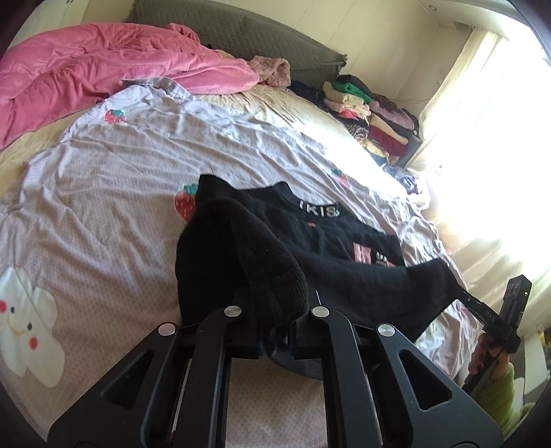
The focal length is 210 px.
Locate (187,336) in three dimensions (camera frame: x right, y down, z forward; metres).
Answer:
(-0.033, 0.044, 0.066)

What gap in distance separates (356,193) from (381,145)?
1523 mm

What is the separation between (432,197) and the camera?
1618mm

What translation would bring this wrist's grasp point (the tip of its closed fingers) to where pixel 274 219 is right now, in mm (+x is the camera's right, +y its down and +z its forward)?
(-1, -35, 134)

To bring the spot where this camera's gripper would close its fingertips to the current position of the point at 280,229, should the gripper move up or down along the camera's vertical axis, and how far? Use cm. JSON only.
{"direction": "up", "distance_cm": 2.4}

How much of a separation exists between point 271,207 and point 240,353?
223 millimetres

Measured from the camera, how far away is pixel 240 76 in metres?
0.808

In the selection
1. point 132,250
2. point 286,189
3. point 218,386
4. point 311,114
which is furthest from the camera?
point 311,114

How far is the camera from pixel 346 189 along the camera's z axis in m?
0.512

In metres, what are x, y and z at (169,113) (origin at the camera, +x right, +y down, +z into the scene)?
(-0.240, -0.242, 0.394)

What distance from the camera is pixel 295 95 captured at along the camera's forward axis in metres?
1.515

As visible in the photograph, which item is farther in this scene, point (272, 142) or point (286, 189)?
point (272, 142)

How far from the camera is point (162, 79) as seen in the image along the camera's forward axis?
17.91 inches

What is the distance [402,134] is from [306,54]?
1194 millimetres

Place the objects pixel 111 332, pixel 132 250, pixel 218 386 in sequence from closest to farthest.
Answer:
pixel 218 386 < pixel 111 332 < pixel 132 250

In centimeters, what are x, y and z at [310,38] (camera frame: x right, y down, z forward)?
(35.2, -180.3, 151.6)

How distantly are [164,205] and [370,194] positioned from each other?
503 millimetres

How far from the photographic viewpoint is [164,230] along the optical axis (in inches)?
8.42

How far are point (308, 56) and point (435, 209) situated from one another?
73.47 inches

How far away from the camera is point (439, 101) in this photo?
4.638 ft

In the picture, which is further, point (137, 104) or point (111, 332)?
point (137, 104)

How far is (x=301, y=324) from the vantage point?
7.3 cm

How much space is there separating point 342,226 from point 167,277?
0.296 metres

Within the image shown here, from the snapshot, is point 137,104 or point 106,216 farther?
point 137,104

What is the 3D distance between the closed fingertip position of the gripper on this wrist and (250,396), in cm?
11.6

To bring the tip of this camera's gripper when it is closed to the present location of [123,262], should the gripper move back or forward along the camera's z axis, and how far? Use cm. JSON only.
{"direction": "forward", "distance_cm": 3.4}

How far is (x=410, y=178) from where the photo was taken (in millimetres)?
1548
